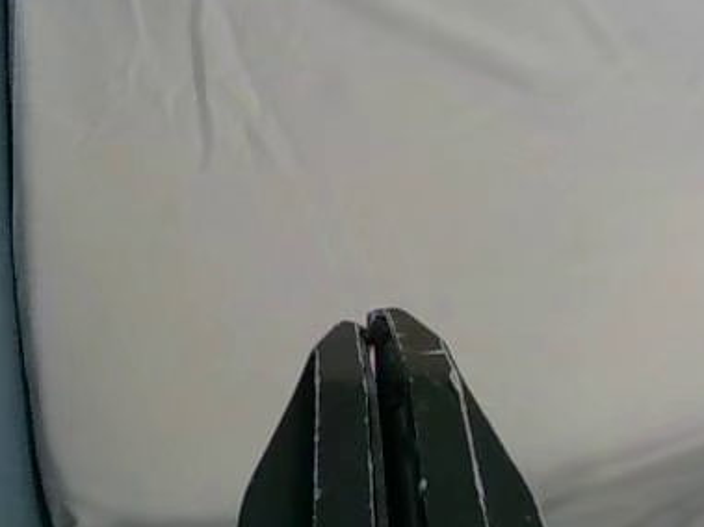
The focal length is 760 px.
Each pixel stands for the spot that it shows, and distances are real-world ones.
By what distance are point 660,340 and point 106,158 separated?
1.151ft

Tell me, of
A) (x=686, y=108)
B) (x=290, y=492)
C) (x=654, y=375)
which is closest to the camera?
(x=290, y=492)

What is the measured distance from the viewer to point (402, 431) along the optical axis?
7.8 centimetres

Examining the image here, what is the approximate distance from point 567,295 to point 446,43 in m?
0.20

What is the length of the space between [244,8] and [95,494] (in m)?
0.35

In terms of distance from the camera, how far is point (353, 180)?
1.558 ft

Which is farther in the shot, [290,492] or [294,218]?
[294,218]

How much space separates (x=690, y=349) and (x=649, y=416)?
0.145 feet

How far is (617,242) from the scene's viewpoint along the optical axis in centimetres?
45.0

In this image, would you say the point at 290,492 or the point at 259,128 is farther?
the point at 259,128

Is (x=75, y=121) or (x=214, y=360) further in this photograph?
(x=75, y=121)

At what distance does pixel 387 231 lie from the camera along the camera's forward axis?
0.46 m

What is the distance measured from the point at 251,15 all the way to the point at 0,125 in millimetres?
191

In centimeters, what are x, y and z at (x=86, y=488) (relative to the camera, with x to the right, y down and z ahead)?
(-14.2, 12.1, 40.0)

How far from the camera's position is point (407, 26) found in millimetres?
533

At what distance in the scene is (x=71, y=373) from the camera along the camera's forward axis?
16.59 inches

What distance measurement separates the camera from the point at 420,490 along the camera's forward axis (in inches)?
2.76

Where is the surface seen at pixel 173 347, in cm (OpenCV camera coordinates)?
(-10.1, 4.8, 42.7)

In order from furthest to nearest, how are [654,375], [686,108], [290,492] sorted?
[686,108]
[654,375]
[290,492]

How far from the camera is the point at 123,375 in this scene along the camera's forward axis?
42.1cm

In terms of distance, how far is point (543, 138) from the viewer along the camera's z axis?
0.48 m

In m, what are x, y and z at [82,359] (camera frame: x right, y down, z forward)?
(-0.153, 0.054, 0.425)

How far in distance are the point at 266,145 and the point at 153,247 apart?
0.10 m
